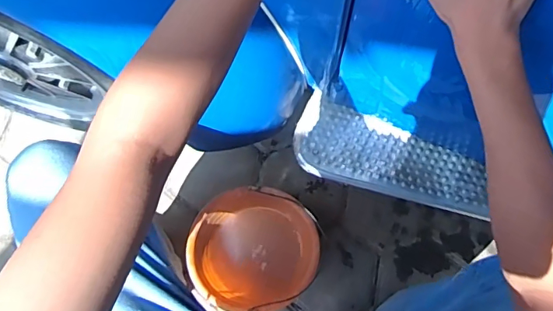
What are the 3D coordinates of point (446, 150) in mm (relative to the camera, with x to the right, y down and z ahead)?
(322, -10, 854)

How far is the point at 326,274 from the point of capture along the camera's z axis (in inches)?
39.71

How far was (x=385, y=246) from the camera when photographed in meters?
1.021

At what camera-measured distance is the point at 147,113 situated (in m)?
0.336

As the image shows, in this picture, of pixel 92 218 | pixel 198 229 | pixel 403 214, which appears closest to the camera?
pixel 92 218

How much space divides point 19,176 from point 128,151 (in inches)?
12.42

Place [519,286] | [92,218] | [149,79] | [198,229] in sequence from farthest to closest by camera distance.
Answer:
[198,229] > [519,286] > [149,79] > [92,218]

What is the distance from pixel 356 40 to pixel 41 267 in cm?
49.1

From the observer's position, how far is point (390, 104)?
760 mm

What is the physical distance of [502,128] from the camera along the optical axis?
416 millimetres

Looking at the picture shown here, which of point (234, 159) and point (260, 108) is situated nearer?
point (260, 108)

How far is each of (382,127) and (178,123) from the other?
59.1 centimetres

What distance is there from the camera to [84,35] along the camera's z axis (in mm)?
646

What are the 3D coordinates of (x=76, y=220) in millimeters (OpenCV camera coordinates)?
(-129, 42, 301)

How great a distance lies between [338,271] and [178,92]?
76.1cm

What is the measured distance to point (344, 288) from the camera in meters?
1.007

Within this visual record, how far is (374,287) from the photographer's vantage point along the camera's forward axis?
1009mm

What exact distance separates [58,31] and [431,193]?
66.5cm

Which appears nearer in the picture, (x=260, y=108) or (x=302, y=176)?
(x=260, y=108)

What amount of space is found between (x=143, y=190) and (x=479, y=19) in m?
0.323

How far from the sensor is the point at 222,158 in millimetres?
1080

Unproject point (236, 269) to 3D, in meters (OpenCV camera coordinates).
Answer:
(-0.086, 0.243, 0.977)
